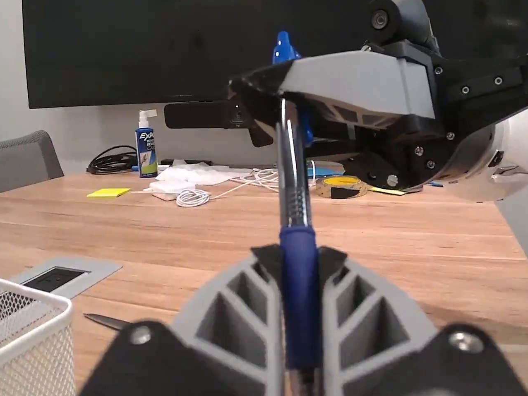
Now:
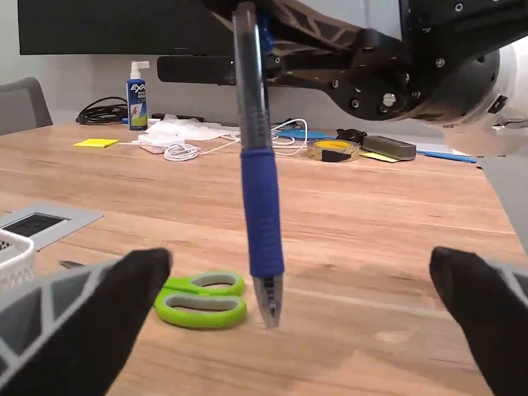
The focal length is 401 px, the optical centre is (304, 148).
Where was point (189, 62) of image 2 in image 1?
[195, 108]
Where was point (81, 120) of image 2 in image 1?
[91, 170]
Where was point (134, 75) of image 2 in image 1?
[142, 124]
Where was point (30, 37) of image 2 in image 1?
[38, 90]
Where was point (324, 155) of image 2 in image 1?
[333, 192]
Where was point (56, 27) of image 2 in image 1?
[63, 78]
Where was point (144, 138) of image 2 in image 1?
[155, 185]
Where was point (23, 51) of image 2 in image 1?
[32, 104]
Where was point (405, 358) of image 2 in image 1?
hidden
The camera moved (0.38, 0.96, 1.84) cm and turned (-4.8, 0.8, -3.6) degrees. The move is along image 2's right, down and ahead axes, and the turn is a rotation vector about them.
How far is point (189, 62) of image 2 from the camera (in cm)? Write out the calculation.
Same point in image 1: (195, 108)
Lens distortion: small
Corrected for the turn = (195, 108) rotated by (4.8, -0.8, 3.6) degrees = (191, 66)
Shift in y = 66 - 62 = 4 px, too small to triangulate
Depth by eye ~ 110.1 cm
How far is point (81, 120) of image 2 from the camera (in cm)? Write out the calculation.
Same point in image 1: (91, 170)
Lens distortion: too large to triangulate
Depth by eye ~ 118.8 cm
